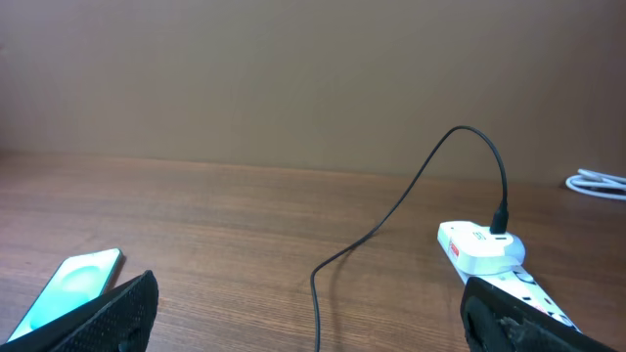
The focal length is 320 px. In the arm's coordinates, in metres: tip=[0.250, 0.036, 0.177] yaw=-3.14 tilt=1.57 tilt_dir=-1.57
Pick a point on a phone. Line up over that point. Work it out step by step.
Phone: at (79, 282)
Spot straight below the gripper: below the picture
Gap right in the picture ≈ -0.268 m
Gap up in the picture ≈ 0.200 m
Picture right, in the arm's axes = (cos(yaw), sin(yaw)) = (cos(-3.14), sin(-3.14)) = (-1.000, -0.002)
Picture up, in the arm's axes = (-sin(yaw), cos(yaw)) = (0.002, -1.000)
Move = gap right × picture right + gap up × picture up = -0.268 × (-1.000, -0.002) + 0.200 × (0.002, -1.000) = (0.268, -0.199) m
New position = tip + move = (0.250, 0.036) + (0.268, -0.199) = (0.518, -0.163) m
Length of the move = √(0.268² + (-0.199)²) = 0.334 m
Lined up before the move (within 0.02 m)? 0.334 ≥ 0.02, so no
